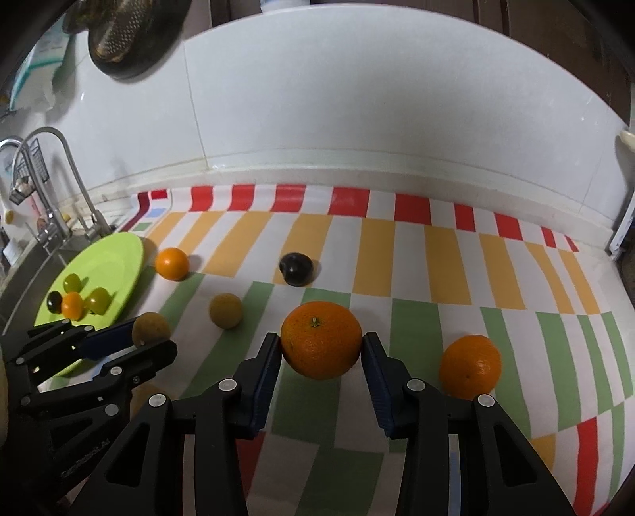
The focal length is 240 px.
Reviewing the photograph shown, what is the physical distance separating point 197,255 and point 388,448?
0.244 meters

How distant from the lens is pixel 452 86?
6.96 inches

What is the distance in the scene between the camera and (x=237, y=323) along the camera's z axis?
0.169 m

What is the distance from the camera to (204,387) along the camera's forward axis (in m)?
0.140

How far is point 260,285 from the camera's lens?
0.666 ft

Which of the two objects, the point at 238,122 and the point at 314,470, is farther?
the point at 238,122

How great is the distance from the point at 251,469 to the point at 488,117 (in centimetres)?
38.2

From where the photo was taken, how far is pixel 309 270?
0.193 metres

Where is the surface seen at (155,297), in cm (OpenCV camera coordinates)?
(-16.2, 2.3, 19.8)

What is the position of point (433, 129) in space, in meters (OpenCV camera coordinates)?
(0.127, -0.163, 0.221)

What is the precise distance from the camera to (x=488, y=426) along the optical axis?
0.051 metres

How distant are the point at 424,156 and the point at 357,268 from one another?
16.6cm

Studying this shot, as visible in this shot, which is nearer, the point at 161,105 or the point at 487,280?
the point at 487,280

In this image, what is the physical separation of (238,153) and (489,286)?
0.331 meters

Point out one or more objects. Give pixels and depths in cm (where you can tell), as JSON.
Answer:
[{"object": "white tiled wall", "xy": [357, 118], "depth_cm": 23.3}, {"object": "dark colander", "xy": [118, 36]}, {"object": "large orange", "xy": [321, 339], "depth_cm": 10.6}]

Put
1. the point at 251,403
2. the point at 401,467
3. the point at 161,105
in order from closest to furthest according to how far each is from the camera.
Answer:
the point at 251,403
the point at 401,467
the point at 161,105

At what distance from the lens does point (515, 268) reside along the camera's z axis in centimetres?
20.0

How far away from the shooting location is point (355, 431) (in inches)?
4.72
